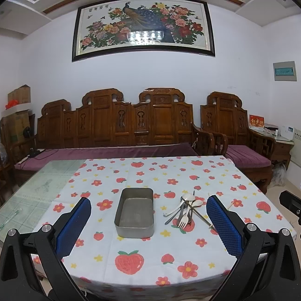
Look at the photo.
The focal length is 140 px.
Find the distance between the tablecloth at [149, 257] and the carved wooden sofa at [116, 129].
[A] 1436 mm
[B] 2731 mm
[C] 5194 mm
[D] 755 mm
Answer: A
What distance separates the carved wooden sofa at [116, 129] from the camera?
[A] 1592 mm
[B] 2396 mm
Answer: A
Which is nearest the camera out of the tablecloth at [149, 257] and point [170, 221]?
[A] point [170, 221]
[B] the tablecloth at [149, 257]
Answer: B
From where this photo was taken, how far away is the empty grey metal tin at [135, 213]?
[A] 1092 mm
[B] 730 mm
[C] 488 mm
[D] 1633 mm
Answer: C
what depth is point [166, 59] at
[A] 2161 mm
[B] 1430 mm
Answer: B
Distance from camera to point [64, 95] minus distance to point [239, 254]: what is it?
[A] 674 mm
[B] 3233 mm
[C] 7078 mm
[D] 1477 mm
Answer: D
